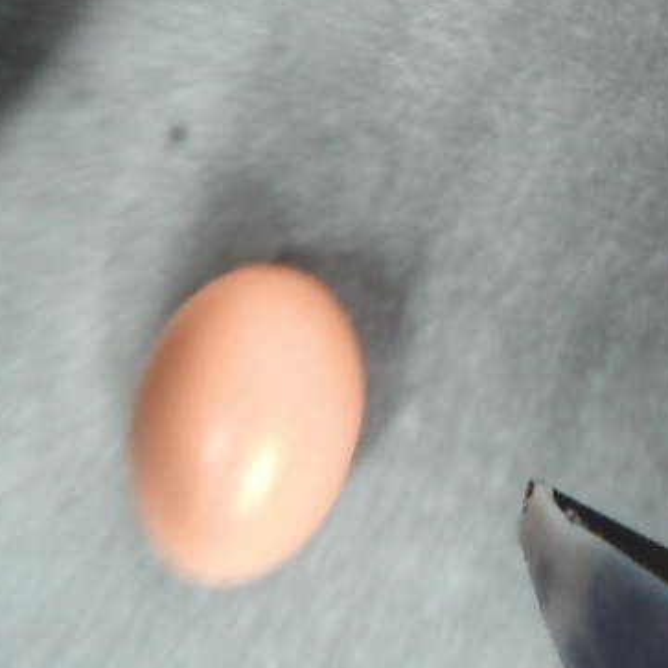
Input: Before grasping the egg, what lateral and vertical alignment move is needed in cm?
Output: Right: 0.2 cm, up: 0.9 cm
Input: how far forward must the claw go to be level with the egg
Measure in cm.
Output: Approximately 1.7 cm
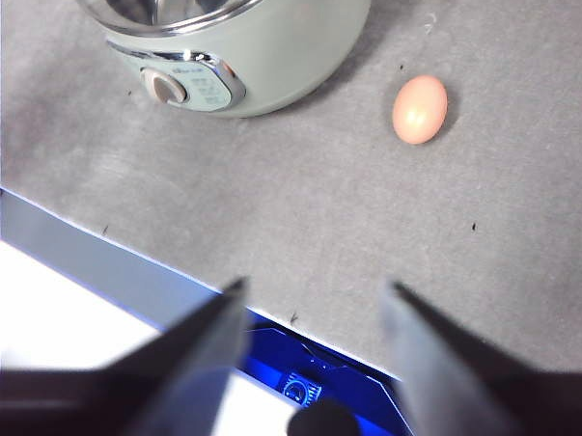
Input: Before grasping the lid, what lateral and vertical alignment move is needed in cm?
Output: Left: 16.5 cm, up: 9.8 cm
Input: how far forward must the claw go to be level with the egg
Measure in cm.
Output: Approximately 24.1 cm
